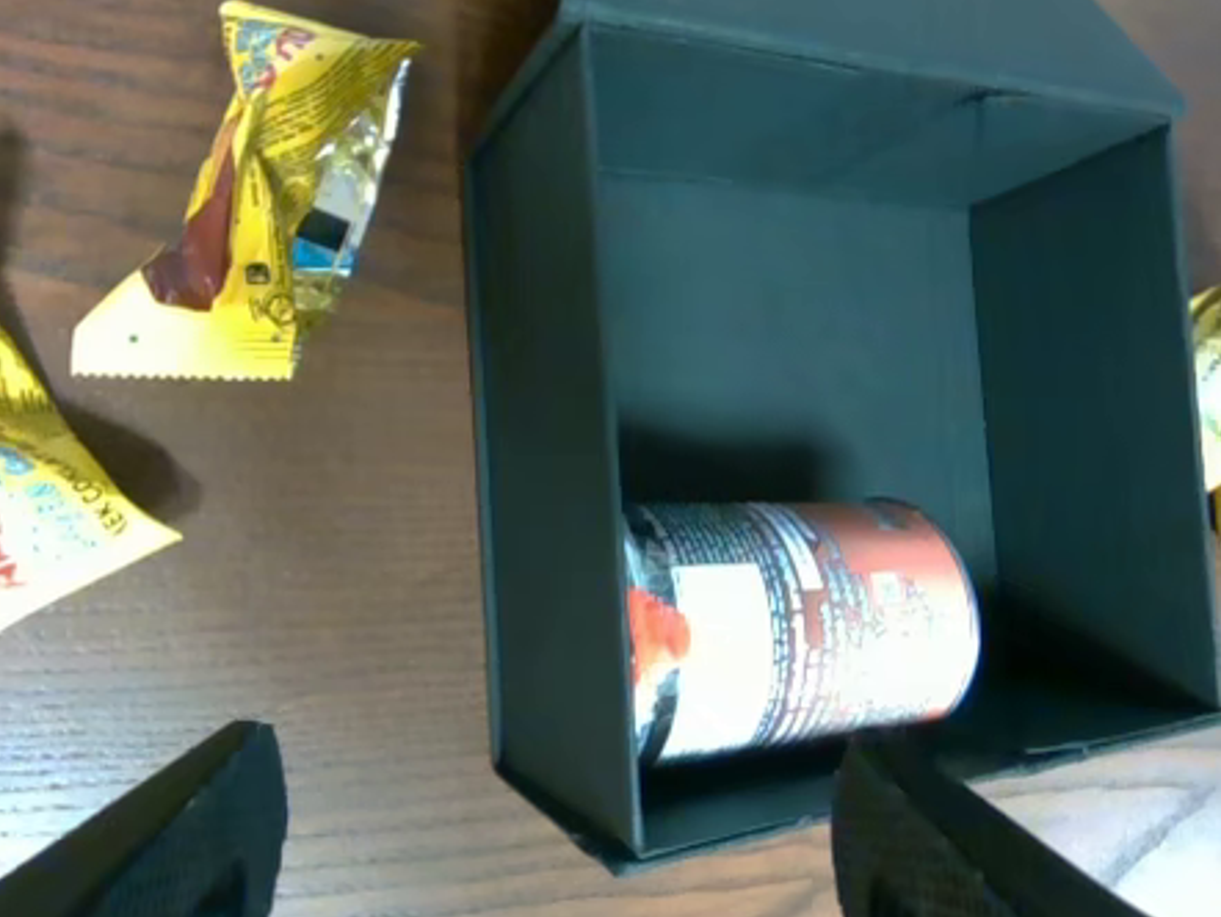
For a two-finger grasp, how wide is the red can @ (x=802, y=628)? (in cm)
About 5.8 centimeters.
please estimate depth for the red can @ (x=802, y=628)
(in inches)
8.4 inches, roughly.
